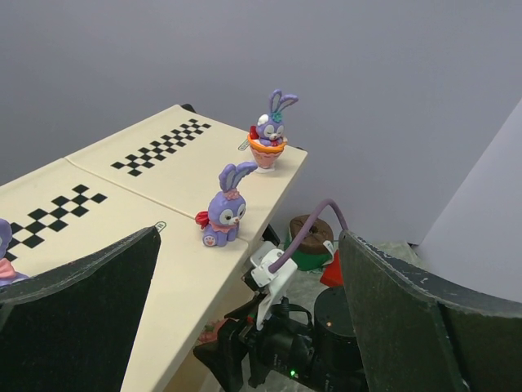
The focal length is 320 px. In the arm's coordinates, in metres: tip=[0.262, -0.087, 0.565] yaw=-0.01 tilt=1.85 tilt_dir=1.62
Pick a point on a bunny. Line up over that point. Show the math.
Bunny: at (224, 214)
Spot straight below the gripper: (214, 367)
Gap right in the image ≈ -0.011 m (measured parallel to the ground, though from here the point appears right of the landing spot)
Gap up in the image ≈ 0.110 m
Image right, in the arm's axes = (cos(yaw), sin(yaw)) = (cos(-0.01), sin(-0.01)) = (1.000, -0.010)
Image up, in the arm's axes = (-sin(yaw), cos(yaw)) = (0.010, 1.000)
Move = gap right × image right + gap up × image up = -0.011 × (1.000, -0.010) + 0.110 × (0.010, 1.000) = (-0.010, 0.110) m
New position = tip + move = (0.262, -0.087) + (-0.010, 0.110) = (0.252, 0.023) m
Distance to move = √((-0.010)² + 0.110²) = 0.110 m
Lined up already (within 0.02 m)? 0.110 ≥ 0.02, so no
